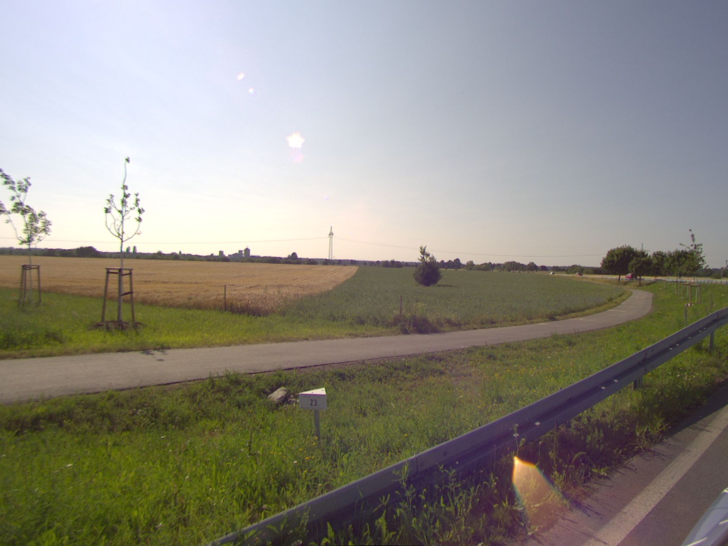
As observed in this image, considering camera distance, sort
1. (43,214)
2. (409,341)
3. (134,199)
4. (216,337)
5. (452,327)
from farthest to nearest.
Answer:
1. (43,214)
2. (452,327)
3. (134,199)
4. (409,341)
5. (216,337)

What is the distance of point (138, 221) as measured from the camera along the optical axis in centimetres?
1418

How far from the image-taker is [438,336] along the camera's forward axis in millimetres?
14942

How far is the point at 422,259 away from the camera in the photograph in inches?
2970

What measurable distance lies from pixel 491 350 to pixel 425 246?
64.5m

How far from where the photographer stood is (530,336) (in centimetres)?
1623

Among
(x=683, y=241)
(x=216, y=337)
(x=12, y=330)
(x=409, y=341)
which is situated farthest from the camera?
(x=683, y=241)

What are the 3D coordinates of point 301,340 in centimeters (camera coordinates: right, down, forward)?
(-172, 181, 1268)

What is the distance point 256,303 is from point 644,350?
1504 cm

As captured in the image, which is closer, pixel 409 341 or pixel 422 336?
pixel 409 341

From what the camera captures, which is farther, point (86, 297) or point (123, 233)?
point (86, 297)

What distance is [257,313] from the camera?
750 inches

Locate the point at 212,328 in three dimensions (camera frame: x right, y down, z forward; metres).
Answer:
(-4.64, 1.65, 14.03)

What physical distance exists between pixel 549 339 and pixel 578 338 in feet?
5.85

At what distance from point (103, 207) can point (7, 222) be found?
415 inches

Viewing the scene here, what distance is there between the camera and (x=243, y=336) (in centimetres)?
1272

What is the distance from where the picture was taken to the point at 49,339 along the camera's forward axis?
407 inches

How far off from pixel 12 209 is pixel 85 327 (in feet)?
35.9

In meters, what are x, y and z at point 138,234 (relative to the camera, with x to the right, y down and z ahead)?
(-7.06, -1.17, 14.33)

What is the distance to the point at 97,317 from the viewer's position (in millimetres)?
15396

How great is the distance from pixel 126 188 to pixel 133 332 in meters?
4.65

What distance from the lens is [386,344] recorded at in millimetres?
12416
